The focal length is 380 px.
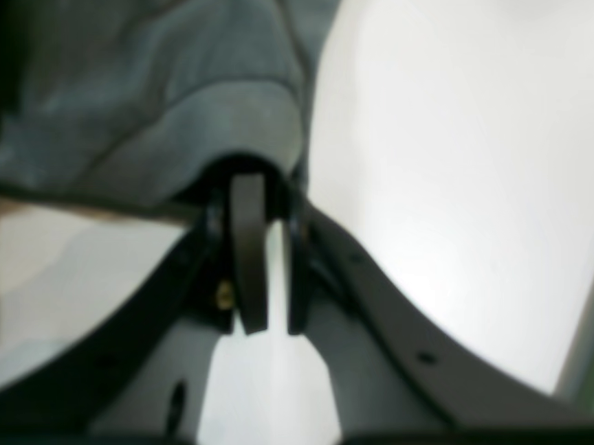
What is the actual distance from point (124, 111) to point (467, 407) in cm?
11.1

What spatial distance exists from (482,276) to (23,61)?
164 mm

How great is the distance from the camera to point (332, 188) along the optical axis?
125 millimetres

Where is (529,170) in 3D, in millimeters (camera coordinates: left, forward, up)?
(-79, 134, 18)

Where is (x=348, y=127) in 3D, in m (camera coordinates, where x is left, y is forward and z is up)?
(-0.016, 0.123, 0.030)

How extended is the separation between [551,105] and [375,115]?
6.1 centimetres

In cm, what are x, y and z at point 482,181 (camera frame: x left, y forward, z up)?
(-6.2, 13.2, 1.4)

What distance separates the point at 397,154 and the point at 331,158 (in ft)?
0.072

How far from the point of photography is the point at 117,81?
10.9cm

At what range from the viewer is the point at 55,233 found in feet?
0.366

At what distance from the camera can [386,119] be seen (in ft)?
0.408

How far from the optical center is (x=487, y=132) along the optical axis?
13.0 centimetres

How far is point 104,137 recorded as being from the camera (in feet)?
0.360

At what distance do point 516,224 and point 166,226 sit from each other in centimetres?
11.9

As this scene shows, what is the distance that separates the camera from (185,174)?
0.355 ft

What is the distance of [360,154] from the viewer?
0.125 meters

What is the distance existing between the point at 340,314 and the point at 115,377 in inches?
1.65

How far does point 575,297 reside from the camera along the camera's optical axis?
144mm
